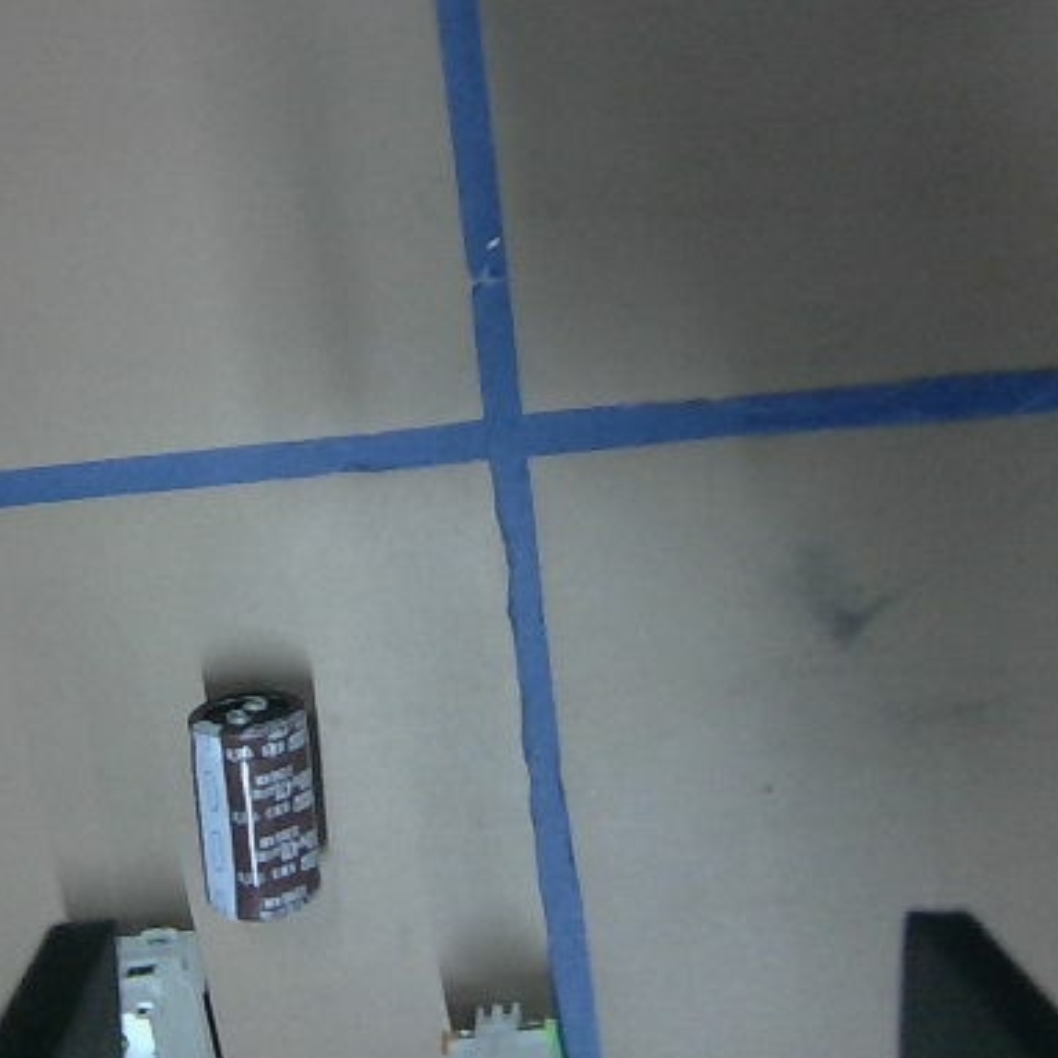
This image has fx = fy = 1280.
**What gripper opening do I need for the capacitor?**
Best guess: 3.3 centimetres.

